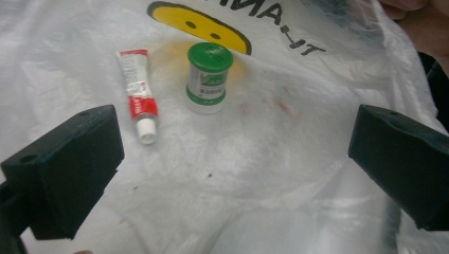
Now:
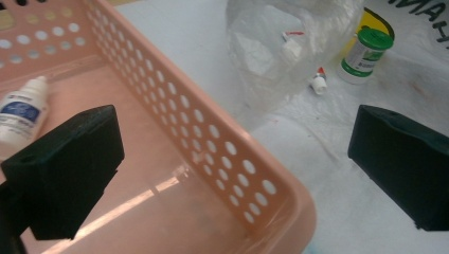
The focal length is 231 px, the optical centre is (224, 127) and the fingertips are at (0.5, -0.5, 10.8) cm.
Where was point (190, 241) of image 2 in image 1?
out of view
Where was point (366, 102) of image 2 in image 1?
[219, 138]
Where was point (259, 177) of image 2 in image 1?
out of view
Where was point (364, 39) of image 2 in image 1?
[196, 61]
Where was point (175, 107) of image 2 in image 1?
out of view
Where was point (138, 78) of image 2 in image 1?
out of view
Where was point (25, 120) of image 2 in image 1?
out of view
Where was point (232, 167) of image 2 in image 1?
out of view
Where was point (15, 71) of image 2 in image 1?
out of view
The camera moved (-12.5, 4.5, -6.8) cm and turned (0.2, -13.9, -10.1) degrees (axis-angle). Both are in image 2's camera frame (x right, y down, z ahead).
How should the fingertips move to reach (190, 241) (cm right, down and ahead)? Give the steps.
Match in image 1: out of view, so can't triangulate
Depth ≈ 16.2 cm
Right of the camera ≈ -2.5 cm
Down from the camera ≈ 8.1 cm
From the fingertips = (right, down, depth) - fingertips = (-2.5, 8.1, 16.2) - (0.5, -0.5, 10.8) = (-3.0, 8.6, 5.4) cm
If I closed now, would that point be between the fingertips? no
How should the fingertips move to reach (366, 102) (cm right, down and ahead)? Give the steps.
Match in image 1: (219, 138)
Lens distortion: small
Without the rotation = (219, 138) rotated by (-0.2, 13.9, 10.1) degrees = (274, 143)
Parallax in x = 274 - 366 = -92 px
Pixels from centre = 274 - 224 = 50 px
Depth = (focal length * move right - pixels from centre * move ahead) / parallax = (231 * (-12.5) - 50 * (-6.8)) / (-92) = (-2887.5 - (-340)) / (-92) = -2547.5 / (-92) = 27.7 cm
Right of the camera ≈ 17.2 cm
Down from the camera ≈ -3.1 cm
From the fingertips = (right, down, depth) - fingertips = (17.2, -3.1, 27.7) - (0.5, -0.5, 10.8) = (16.7, -2.6, 16.9) cm
If I closed now, would that point be between the fingertips? no
